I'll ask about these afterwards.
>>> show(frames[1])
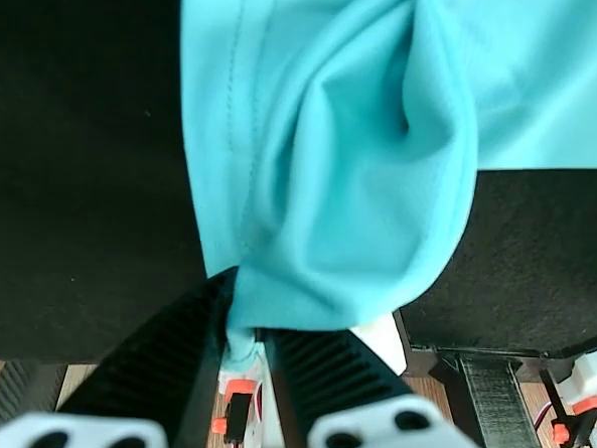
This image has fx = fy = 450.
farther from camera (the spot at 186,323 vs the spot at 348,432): The spot at 186,323.
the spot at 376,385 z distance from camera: 8.9 centimetres.
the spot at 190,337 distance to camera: 10.1 centimetres.
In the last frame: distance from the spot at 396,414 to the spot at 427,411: 0.6 centimetres.
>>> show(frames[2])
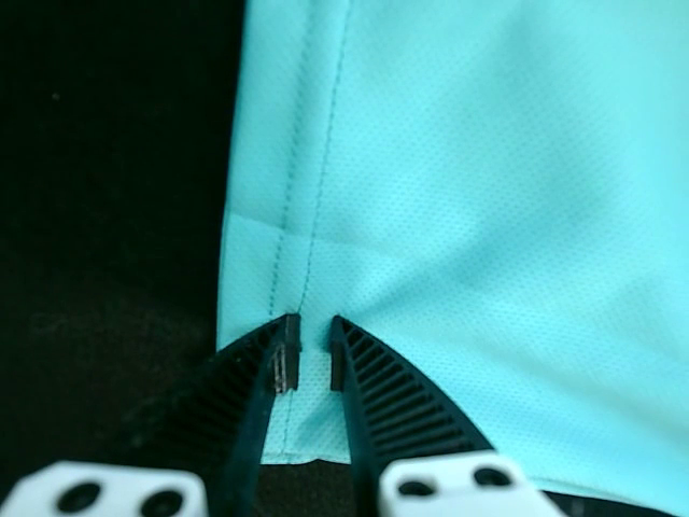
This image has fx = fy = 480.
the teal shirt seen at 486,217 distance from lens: 12.8 centimetres.
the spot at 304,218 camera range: 12.6 centimetres.
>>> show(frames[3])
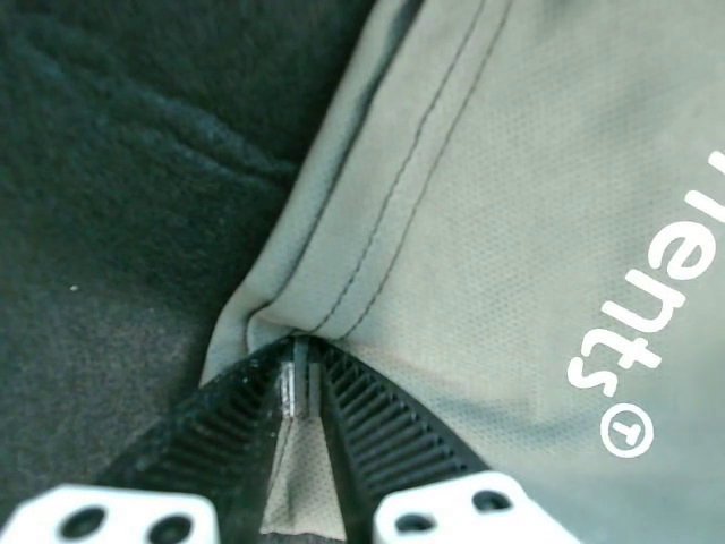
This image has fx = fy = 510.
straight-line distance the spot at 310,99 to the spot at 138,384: 9.0 centimetres.
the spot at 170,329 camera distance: 13.9 centimetres.
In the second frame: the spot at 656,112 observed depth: 12.4 centimetres.
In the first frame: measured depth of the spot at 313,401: 8.7 centimetres.
